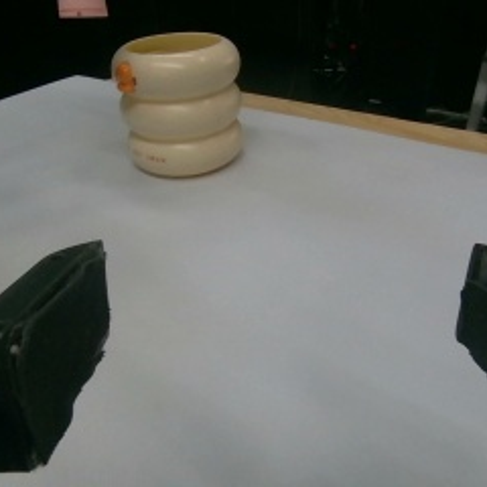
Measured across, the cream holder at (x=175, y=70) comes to 95 millimeters.
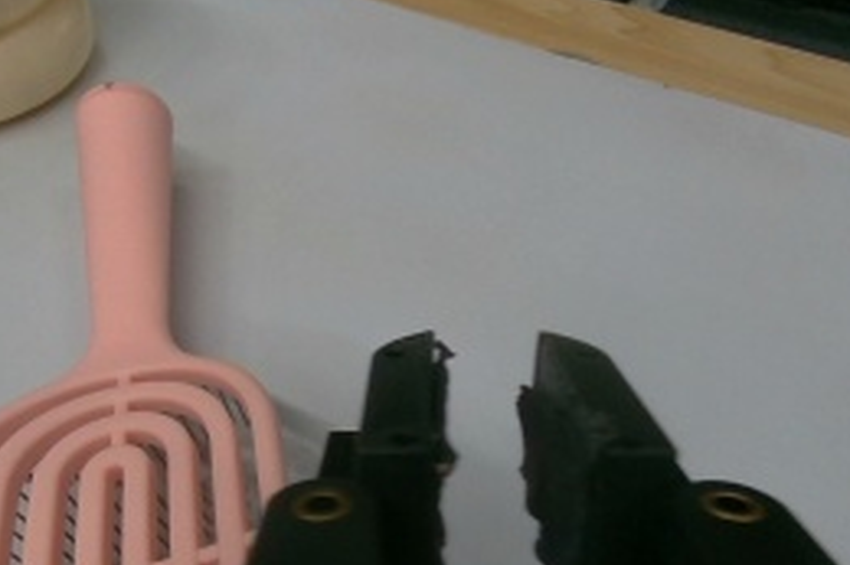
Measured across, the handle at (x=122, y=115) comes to 23 millimeters.
